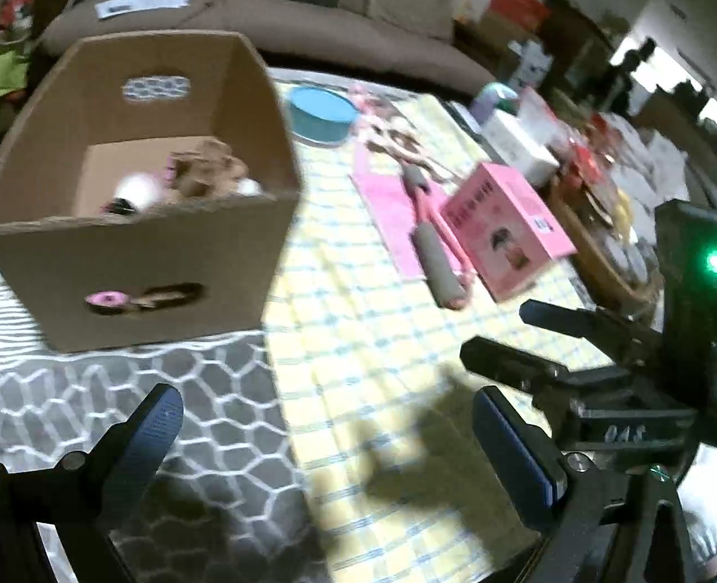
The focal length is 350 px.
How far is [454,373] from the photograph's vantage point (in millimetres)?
341

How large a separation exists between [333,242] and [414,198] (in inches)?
6.08

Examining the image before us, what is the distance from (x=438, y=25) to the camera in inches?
55.70

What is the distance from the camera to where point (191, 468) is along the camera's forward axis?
207 millimetres

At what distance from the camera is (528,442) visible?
8.0 centimetres

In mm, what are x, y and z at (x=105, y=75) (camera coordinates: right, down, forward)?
(-278, -246, 253)

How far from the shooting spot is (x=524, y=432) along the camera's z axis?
84 mm

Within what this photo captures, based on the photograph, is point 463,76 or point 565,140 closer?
point 565,140

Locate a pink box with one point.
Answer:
(508, 225)

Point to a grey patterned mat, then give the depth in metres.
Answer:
(116, 409), 0.203 metres

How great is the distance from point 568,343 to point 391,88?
661 millimetres

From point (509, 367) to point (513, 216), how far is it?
0.287 meters

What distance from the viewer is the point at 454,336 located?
1.209 feet

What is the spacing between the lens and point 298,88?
1.519ft

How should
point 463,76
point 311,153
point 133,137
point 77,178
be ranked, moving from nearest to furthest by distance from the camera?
point 77,178 → point 133,137 → point 311,153 → point 463,76

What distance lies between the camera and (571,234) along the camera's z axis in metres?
0.566

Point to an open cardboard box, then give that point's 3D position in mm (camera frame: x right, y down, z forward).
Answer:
(144,275), at (-119, -9, 167)

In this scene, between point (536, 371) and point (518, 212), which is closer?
point (536, 371)

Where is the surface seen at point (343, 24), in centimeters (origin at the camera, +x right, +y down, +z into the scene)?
(-3.0, -102.7, 104.2)

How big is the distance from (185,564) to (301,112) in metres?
0.518

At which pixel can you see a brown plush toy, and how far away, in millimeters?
(206, 174), 201 millimeters

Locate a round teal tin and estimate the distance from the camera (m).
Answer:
(320, 113), 0.438 m
